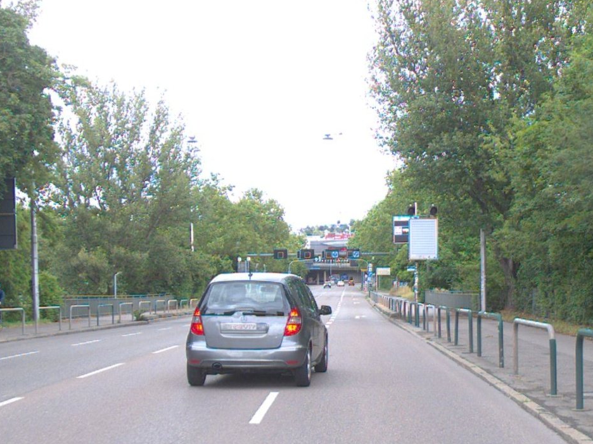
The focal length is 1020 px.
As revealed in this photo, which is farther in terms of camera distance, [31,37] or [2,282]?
[2,282]

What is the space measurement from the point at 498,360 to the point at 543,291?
886 inches

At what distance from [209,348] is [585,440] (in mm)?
5774

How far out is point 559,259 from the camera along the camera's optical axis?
116ft

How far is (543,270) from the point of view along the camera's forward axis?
131 ft

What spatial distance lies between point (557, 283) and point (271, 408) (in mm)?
27125

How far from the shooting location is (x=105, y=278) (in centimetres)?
8118

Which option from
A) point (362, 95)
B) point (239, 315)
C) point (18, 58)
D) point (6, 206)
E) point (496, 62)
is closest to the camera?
point (239, 315)

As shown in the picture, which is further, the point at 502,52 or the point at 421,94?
the point at 421,94

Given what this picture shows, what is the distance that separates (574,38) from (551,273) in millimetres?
18042

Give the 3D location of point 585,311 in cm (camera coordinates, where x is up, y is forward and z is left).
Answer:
(-273, 3215, -927)

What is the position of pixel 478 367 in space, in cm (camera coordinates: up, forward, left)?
(-238, 1736, -313)

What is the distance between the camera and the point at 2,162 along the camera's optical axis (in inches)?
1328

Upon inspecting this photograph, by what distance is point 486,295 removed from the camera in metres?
49.3

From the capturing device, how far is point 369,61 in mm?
53477

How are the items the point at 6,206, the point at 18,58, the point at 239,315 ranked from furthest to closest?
the point at 6,206, the point at 18,58, the point at 239,315

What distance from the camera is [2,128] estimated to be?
110 ft

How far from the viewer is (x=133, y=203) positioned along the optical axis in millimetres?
80000

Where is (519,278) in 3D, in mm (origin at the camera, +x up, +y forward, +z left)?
(-2573, 48517, -10732)

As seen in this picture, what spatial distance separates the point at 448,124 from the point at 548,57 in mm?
5642

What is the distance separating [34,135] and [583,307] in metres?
20.1

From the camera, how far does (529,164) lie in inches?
1212

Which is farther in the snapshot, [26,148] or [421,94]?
[421,94]
